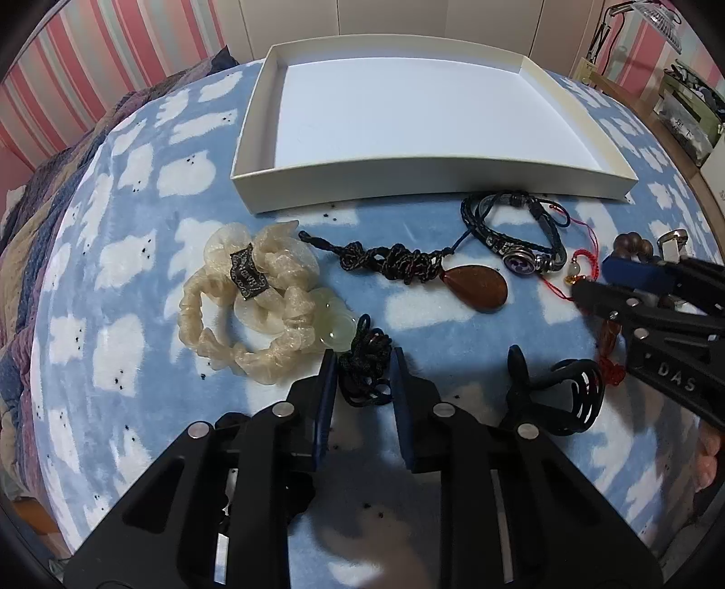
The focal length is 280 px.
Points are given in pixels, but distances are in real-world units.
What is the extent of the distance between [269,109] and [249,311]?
18.5cm

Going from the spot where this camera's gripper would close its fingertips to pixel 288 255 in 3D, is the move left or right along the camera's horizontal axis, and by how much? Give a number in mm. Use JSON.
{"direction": "left", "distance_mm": 32}

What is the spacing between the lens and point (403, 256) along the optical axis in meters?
0.138

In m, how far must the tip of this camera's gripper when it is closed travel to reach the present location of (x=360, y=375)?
0.010

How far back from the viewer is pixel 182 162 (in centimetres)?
18.3

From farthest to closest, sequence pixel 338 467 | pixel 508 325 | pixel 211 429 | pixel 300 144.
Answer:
1. pixel 300 144
2. pixel 508 325
3. pixel 338 467
4. pixel 211 429

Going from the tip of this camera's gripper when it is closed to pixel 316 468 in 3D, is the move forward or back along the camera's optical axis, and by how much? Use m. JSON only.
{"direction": "back", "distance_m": 0.067}

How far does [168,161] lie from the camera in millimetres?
186

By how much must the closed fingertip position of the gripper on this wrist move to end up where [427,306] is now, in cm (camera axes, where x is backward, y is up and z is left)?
(-1.0, 2.6, -3.3)

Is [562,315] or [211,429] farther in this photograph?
[562,315]

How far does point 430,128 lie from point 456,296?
0.466 feet

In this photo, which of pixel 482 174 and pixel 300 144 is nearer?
pixel 482 174

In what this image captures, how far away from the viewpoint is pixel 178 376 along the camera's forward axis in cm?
12.4

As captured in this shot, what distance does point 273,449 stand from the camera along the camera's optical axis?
0.060 meters

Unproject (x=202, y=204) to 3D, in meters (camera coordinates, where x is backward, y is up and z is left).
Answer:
(-0.165, 0.059, 0.111)

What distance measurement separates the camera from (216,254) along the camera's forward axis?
13.5 centimetres

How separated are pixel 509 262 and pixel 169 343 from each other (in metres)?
0.199

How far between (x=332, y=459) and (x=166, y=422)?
94 millimetres

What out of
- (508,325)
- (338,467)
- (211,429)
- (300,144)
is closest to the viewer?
(211,429)

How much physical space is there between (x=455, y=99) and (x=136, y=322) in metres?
0.321

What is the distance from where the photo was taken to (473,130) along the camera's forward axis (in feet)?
0.642

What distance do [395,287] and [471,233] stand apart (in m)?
0.059

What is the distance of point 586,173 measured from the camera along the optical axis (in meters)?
0.145

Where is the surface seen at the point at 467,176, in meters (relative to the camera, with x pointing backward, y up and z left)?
(-0.151, 0.068, -0.063)

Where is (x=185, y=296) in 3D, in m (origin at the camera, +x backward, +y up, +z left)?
(-0.115, -0.004, 0.085)

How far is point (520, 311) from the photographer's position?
0.139 meters

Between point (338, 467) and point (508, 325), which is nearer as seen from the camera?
point (338, 467)
